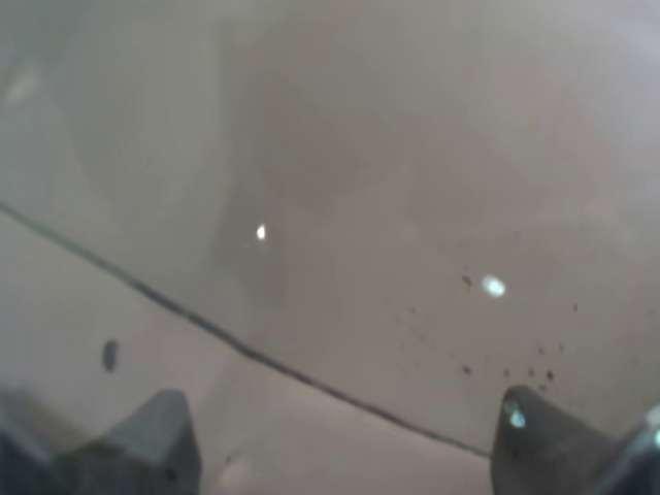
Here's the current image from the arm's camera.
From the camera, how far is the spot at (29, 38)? 0.302 meters
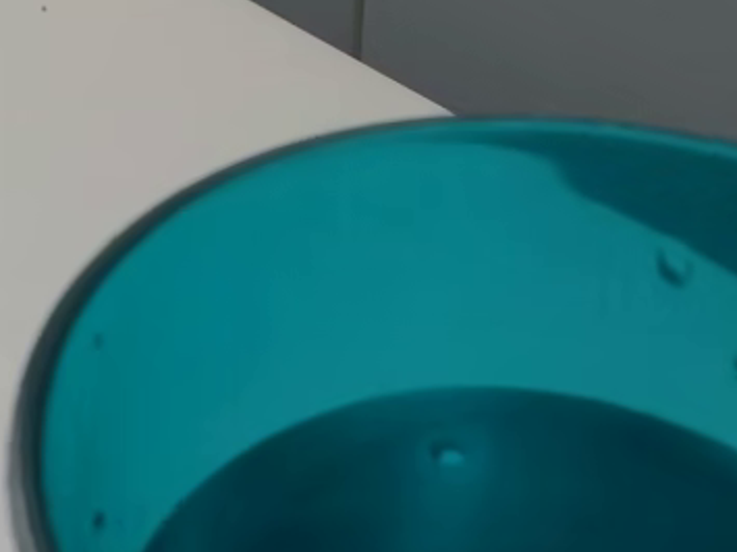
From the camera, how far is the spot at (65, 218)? 0.260 meters
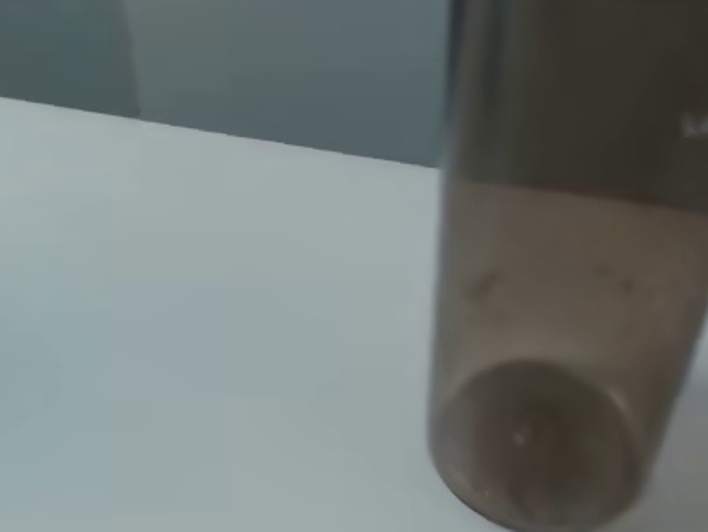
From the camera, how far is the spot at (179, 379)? 0.320 meters
